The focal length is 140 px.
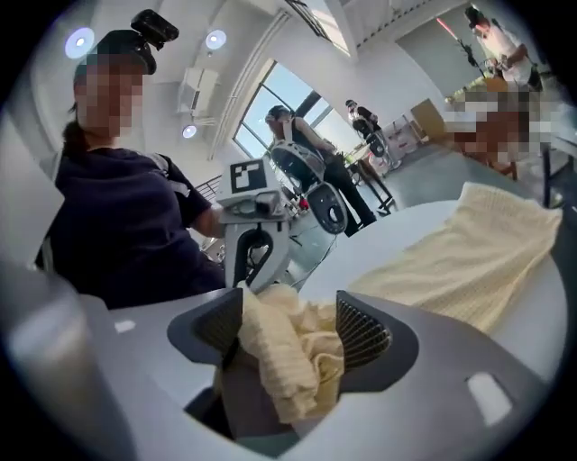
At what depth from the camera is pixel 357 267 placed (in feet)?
0.936

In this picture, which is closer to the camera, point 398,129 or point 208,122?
point 398,129

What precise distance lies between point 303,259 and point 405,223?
195.9 centimetres

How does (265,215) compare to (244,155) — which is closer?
(265,215)

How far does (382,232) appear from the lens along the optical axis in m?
0.304

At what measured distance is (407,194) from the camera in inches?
53.65

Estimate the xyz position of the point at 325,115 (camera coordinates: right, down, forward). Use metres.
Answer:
(1.074, -3.147, 3.240)

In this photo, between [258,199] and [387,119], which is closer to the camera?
[258,199]

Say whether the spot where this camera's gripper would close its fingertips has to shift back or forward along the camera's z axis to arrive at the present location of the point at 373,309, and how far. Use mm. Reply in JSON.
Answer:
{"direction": "back", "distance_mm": 54}

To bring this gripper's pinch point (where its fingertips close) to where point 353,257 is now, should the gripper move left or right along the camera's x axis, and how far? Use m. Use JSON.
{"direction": "right", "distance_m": 0.174}

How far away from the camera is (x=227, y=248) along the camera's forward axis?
0.173 metres

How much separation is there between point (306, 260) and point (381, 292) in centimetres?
190.0

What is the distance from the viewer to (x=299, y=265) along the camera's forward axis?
208.2 centimetres

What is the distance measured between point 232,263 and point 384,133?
3.639m

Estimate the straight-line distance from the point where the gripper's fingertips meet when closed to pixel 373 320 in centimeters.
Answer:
7.5

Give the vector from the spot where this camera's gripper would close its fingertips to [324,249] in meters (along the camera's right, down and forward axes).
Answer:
(0.519, 0.307, 1.809)

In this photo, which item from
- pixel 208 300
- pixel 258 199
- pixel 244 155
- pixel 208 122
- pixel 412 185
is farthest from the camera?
pixel 244 155

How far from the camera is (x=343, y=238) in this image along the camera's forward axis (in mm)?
1767

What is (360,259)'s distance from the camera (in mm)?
298

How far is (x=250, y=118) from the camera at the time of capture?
4.168 metres

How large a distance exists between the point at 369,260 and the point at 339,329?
24.6 centimetres

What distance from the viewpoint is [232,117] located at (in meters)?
4.048

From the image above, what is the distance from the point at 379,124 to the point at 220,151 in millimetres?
5989

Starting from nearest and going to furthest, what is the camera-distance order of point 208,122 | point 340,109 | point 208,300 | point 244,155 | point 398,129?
1. point 208,300
2. point 398,129
3. point 340,109
4. point 208,122
5. point 244,155

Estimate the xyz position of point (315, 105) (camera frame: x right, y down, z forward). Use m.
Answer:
(0.791, -3.440, 3.158)

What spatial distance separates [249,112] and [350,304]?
5.911m

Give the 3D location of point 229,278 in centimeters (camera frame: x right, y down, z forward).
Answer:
(-7.1, 6.5, 15.0)
